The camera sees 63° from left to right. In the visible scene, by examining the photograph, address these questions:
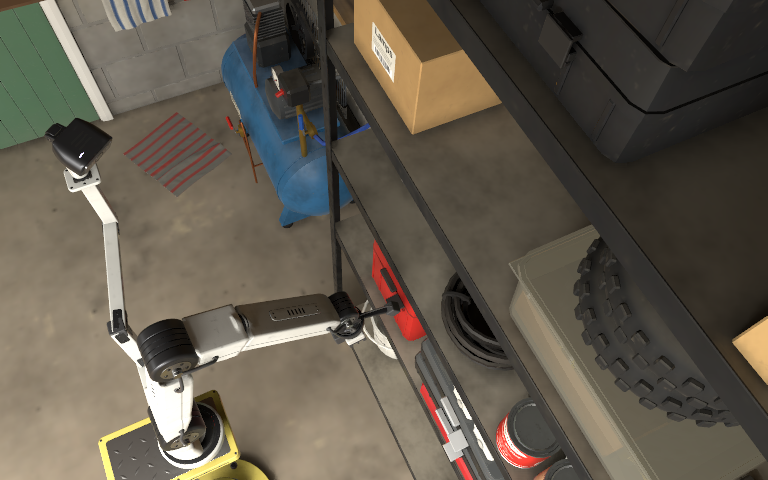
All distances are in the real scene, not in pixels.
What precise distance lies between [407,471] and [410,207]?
126.5 cm

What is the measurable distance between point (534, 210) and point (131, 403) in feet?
6.323

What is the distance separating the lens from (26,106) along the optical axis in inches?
109.89

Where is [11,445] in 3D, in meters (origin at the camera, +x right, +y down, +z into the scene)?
(-1.361, 0.751, 2.279)

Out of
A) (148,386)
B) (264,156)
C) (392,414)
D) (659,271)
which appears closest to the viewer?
(659,271)

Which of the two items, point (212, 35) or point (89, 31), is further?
point (212, 35)

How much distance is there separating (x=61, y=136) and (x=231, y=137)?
1.960 metres

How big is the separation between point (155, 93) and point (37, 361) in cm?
136.8

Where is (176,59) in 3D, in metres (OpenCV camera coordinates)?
(-0.982, -0.854, 2.951)

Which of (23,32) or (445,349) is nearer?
(445,349)

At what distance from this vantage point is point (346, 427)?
2.364m

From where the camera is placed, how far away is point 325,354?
8.210 ft

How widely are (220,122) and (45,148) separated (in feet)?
2.677

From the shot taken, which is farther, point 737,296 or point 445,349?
point 445,349

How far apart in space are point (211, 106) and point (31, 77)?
0.784m

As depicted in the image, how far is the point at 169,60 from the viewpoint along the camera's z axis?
2938 millimetres

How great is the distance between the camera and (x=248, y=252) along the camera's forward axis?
2.715m

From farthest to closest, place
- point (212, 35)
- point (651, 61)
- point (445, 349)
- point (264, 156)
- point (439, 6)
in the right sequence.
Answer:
point (212, 35)
point (264, 156)
point (445, 349)
point (439, 6)
point (651, 61)

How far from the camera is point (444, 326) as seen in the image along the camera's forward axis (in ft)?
4.238

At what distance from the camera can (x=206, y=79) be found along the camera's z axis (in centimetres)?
313.1

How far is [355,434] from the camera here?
7.717 ft

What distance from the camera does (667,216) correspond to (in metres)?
0.572

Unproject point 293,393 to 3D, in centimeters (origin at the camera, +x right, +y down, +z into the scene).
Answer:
(-35.1, 59.5, 241.9)
